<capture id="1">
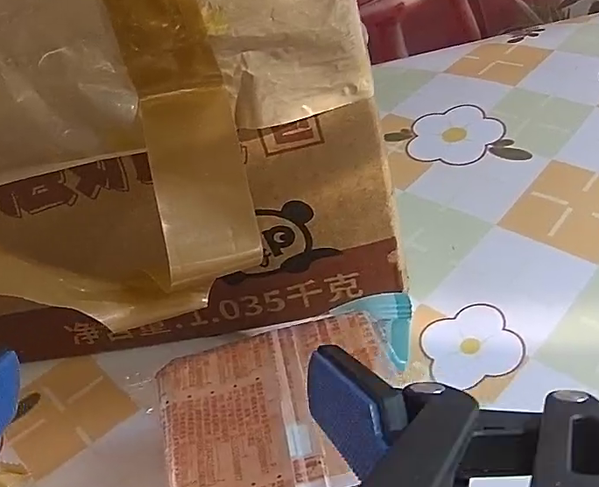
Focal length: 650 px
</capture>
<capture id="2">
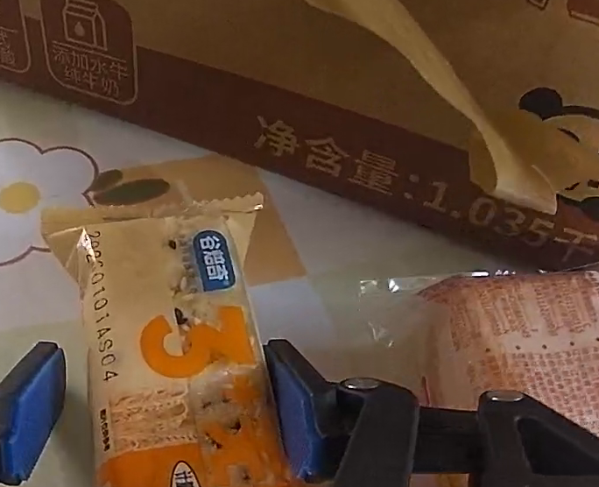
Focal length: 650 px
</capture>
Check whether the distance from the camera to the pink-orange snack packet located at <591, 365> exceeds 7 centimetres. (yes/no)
yes
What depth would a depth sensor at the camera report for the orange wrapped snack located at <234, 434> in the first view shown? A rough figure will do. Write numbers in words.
twenty centimetres
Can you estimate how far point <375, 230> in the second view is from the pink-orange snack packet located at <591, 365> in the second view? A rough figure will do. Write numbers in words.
nine centimetres
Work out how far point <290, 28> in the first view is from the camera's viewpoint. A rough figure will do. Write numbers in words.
nineteen centimetres
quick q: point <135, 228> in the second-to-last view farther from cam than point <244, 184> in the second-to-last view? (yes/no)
yes
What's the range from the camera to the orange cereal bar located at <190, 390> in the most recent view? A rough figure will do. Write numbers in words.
thirteen centimetres
